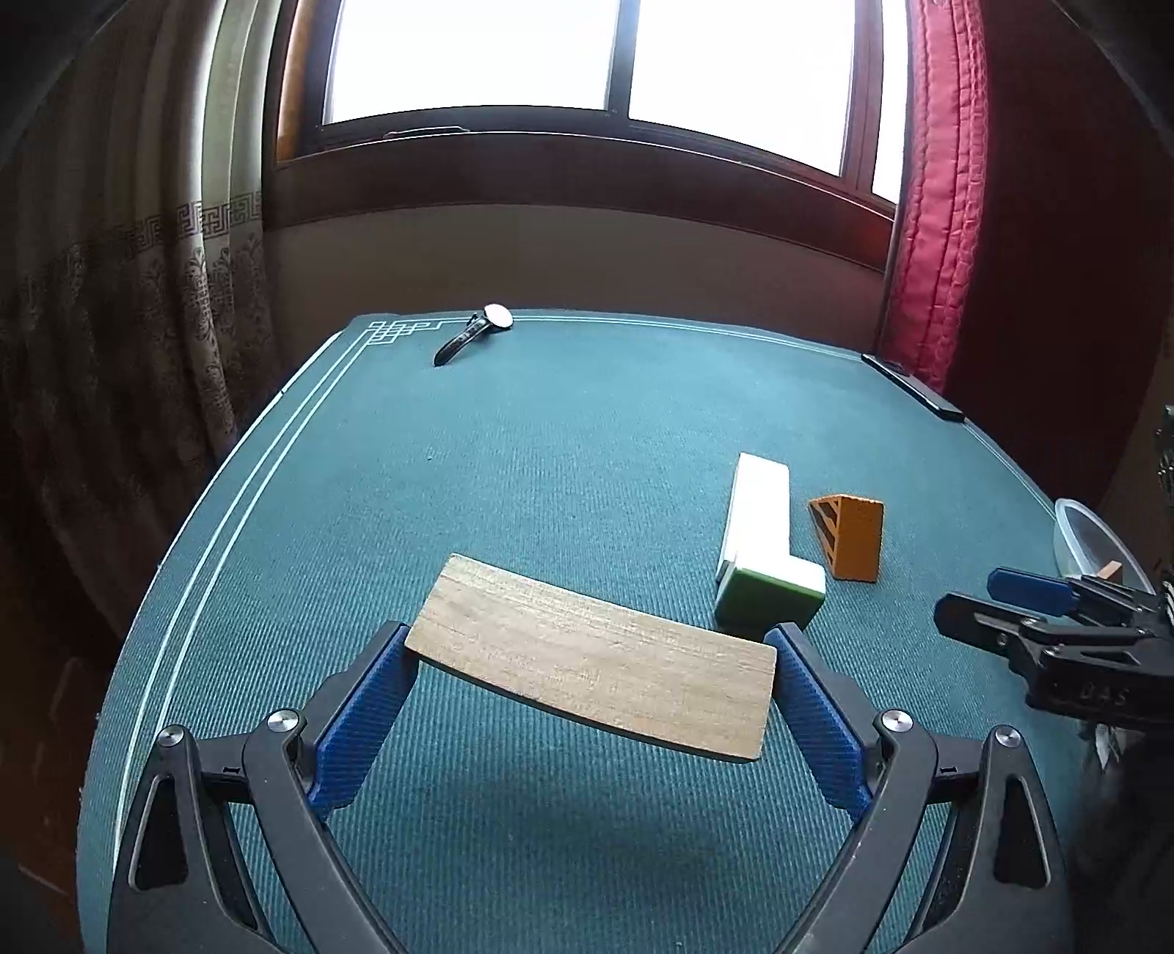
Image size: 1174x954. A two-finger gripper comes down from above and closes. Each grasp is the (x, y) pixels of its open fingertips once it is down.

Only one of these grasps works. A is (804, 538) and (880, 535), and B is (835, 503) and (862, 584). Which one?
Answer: A

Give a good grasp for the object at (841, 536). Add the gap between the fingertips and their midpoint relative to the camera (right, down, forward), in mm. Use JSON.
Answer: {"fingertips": [[800, 536], [890, 543]], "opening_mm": 63, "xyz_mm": [138, 23, 211]}

